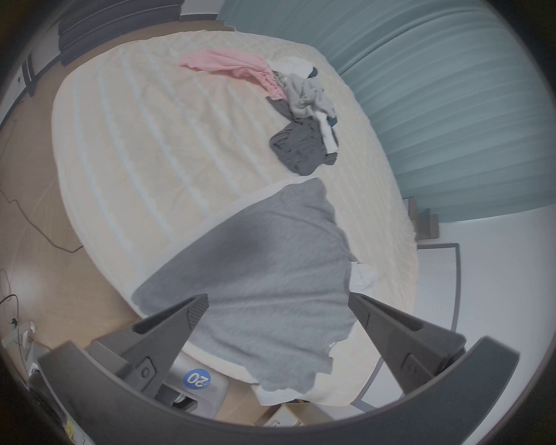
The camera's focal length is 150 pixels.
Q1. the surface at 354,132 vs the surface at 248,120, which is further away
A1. the surface at 354,132

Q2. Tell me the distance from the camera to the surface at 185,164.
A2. 25.3 cm

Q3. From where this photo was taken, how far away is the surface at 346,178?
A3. 54.2 cm

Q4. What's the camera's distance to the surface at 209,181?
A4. 27.6 cm

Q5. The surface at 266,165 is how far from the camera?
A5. 35.1 cm

